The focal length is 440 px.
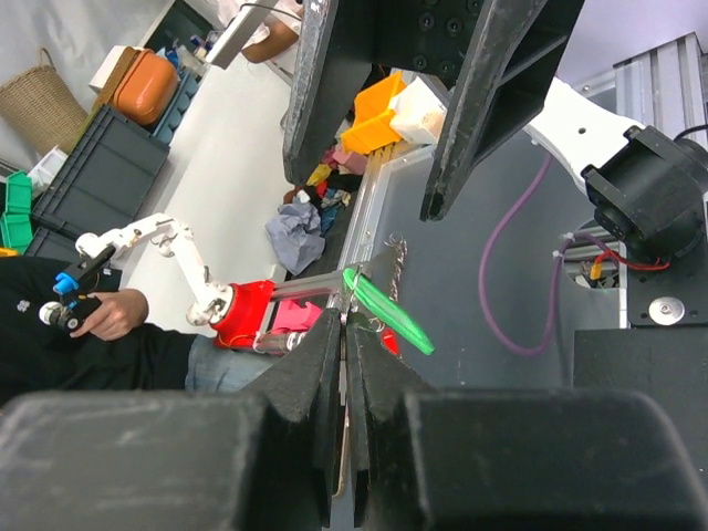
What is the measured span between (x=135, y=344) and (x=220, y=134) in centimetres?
178.9

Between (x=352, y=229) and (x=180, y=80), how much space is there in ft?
6.738

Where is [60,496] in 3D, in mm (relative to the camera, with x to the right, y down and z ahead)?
(-20, 16, 29)

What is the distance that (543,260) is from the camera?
55.1 centimetres

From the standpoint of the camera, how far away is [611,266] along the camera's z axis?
1.565 ft

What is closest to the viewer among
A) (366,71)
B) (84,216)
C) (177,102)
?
(366,71)

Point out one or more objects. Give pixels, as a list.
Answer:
- key (342, 467)

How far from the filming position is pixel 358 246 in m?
0.845

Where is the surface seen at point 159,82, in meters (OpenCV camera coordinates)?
(-0.962, -0.910, 2.165)

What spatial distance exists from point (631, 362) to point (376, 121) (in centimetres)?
62.7

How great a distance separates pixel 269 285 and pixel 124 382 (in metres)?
0.359

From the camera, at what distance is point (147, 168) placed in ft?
6.647

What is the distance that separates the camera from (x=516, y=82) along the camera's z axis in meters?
0.147

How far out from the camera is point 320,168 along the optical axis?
101.98 inches

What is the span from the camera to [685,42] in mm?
546

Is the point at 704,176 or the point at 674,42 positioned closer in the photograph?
the point at 704,176

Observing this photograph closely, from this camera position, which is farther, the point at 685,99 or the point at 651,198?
the point at 685,99

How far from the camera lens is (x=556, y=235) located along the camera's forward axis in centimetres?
55.4
